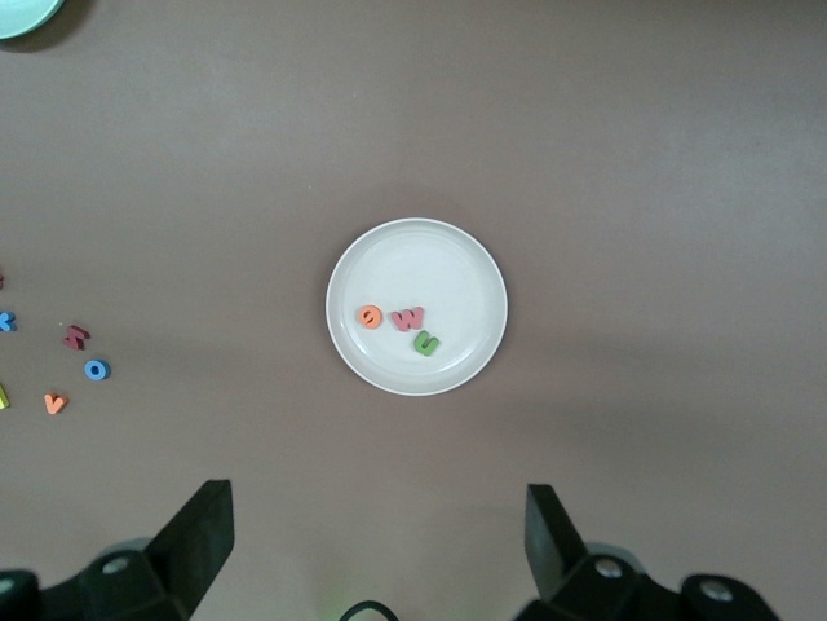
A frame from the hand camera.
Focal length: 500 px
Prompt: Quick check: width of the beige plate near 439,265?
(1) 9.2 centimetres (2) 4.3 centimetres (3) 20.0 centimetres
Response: 3

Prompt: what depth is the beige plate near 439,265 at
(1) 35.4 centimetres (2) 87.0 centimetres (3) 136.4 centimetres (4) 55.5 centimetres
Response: 4

